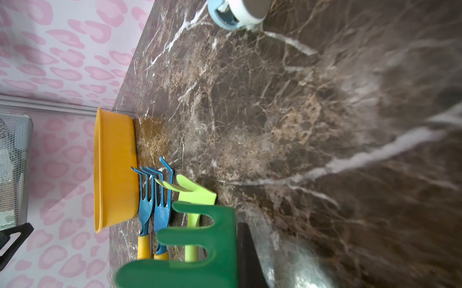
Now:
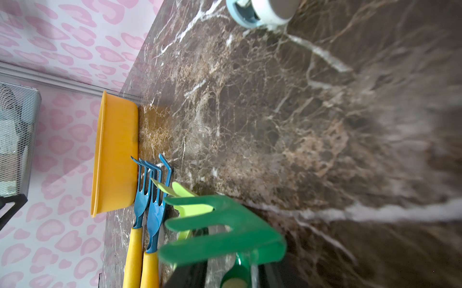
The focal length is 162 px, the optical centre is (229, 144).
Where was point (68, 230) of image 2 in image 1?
[71, 254]
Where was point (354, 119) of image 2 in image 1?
[323, 91]
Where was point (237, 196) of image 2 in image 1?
[237, 179]
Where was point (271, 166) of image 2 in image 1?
[263, 145]
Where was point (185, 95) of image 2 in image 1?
[179, 99]
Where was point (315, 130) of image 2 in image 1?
[295, 106]
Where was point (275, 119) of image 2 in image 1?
[261, 104]
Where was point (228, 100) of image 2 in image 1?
[220, 96]
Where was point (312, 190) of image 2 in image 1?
[299, 157]
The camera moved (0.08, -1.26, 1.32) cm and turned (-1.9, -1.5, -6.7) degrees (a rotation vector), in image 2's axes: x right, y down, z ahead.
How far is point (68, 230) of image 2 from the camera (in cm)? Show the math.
Match in image 1: (71, 254)
Lens distortion: small, but non-square pixels can throw off triangulation
Depth ≈ 64.2 cm
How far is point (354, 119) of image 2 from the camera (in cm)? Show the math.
Match in image 1: (323, 91)
Lens distortion: small
With the camera's turn undone = (323, 91) rotated by (1.9, 1.5, 6.7) degrees = (336, 96)
Parallax in y = 96 − 119 = -23 px
Pixels from centre = 96 − 144 = -48 px
Depth = (focal length × move down − pixels from centre × move ahead) / parallax = (162 × (-1.26) − (-48) × 1.32) / (-23) = (-204.12 − (-63.36)) / (-23) = -140.76 / (-23) = 6.1 cm
